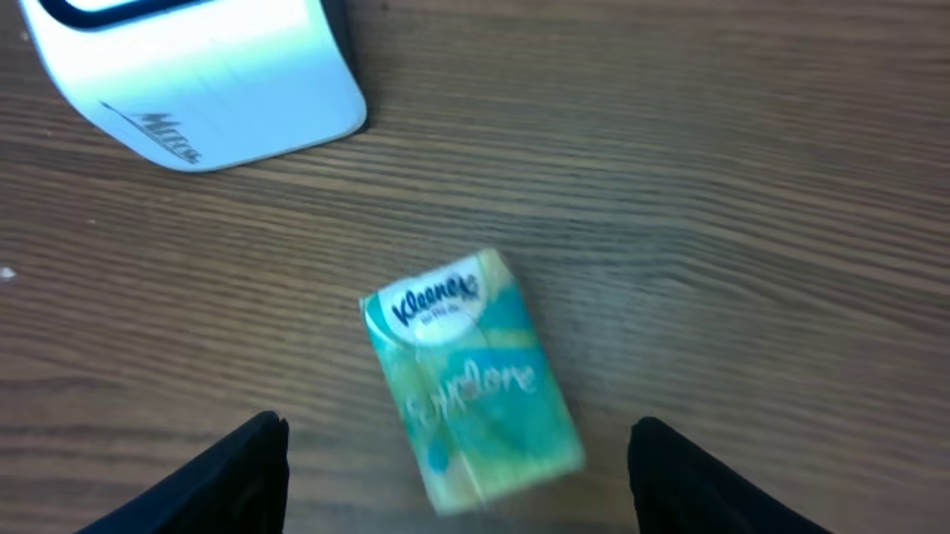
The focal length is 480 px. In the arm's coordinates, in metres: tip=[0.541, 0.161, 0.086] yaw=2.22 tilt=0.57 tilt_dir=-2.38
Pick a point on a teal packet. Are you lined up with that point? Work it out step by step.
Teal packet: at (477, 393)
Spot straight below the gripper: (483, 401)
Gap right in the picture ≈ -0.002 m
Gap up in the picture ≈ 0.003 m
Picture right, in the arm's axes = (cos(yaw), sin(yaw)) = (cos(2.22), sin(2.22)) = (-0.605, 0.797)
Picture up, in the arm's axes = (-sin(yaw), cos(yaw)) = (-0.797, -0.605)
Move = gap right × picture right + gap up × picture up = -0.002 × (-0.605, 0.797) + 0.003 × (-0.797, -0.605) = (-0.001, -0.003) m
New position = tip + move = (0.541, 0.161) + (-0.001, -0.003) = (0.540, 0.158) m
Distance to move = √((-0.001)² + (-0.003)²) = 0.003 m
Lined up (within 0.02 m)? 0.003 < 0.02, so yes
